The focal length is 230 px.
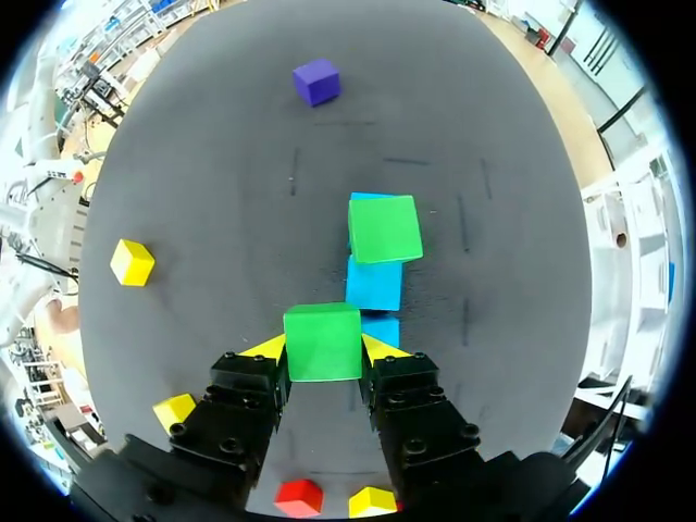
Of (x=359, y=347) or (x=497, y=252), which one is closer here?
(x=359, y=347)

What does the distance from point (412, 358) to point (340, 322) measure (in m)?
0.030

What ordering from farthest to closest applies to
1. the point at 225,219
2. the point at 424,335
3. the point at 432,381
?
the point at 225,219
the point at 424,335
the point at 432,381

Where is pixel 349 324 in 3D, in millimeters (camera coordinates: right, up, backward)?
(6, -26, -82)

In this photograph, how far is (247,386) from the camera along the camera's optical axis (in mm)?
63

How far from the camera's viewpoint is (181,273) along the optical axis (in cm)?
16.1

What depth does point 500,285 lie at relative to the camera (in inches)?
5.62

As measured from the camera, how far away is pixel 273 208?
16.3cm

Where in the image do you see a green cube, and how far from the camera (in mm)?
(323, 330), 82 mm

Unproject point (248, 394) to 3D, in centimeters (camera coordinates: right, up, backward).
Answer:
(-2.8, -4.6, -6.2)

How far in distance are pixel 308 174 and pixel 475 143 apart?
153 mm

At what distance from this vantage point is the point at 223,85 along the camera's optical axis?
0.635 feet

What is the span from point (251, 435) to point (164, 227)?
19.5cm

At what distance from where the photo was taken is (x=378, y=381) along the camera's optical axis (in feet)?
0.211

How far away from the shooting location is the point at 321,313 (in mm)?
82

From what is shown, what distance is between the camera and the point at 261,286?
0.510 ft

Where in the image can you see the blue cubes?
(375, 285)

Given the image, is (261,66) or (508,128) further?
(261,66)

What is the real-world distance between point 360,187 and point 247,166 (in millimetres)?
94
